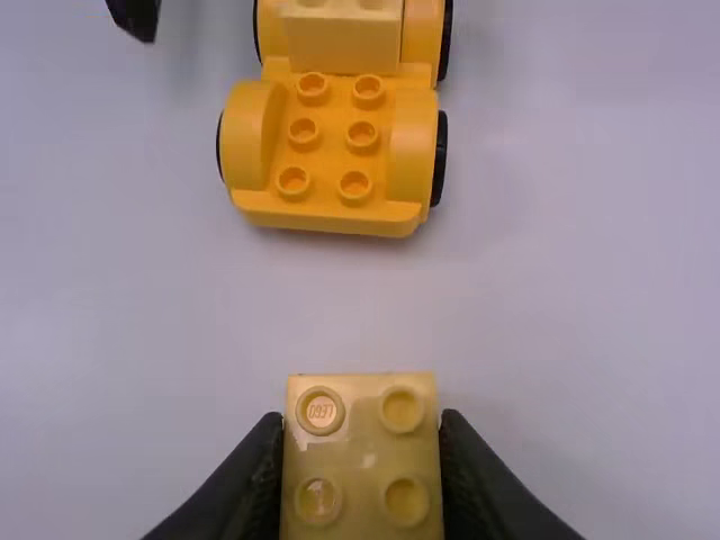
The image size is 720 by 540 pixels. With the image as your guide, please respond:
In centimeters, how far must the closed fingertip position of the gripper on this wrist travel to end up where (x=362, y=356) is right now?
3.0

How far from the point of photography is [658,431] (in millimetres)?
111

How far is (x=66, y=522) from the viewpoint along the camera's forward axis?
4.31 inches

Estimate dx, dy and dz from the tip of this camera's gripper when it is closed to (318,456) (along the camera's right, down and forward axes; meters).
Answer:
(-0.009, 0.002, -0.006)

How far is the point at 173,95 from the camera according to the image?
15.9cm

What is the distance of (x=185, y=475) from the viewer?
112 mm

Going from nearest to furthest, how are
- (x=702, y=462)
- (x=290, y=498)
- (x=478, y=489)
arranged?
1. (x=478, y=489)
2. (x=290, y=498)
3. (x=702, y=462)

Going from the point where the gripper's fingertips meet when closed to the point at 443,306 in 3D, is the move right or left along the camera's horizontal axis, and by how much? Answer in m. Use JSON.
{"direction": "right", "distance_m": 0.023}

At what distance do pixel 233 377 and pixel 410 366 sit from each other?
0.05 metres

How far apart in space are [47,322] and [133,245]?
0.107 feet

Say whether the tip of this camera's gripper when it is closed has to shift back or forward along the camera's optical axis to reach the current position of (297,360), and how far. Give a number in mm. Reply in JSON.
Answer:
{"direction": "forward", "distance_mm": 27}

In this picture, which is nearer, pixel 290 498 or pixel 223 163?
pixel 290 498

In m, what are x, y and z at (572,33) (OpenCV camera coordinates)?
(0.078, -0.090, 0.162)

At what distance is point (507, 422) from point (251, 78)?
0.14 m

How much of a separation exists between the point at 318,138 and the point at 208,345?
0.214ft

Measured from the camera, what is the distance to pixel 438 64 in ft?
0.44

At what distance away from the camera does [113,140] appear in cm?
15.3

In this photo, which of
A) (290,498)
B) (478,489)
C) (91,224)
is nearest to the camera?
(478,489)

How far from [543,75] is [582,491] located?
133 millimetres

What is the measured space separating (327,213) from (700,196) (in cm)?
11.6

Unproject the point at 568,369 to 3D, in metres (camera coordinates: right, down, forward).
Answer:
(0.056, 0.025, 0.118)

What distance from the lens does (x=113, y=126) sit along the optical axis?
0.15m

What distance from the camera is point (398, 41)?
0.12 metres

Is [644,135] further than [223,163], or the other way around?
[644,135]

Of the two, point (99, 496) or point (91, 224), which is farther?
point (91, 224)

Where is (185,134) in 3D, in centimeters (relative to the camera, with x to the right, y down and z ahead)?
(-6.1, -4.9, 15.2)

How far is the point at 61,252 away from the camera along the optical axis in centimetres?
13.7
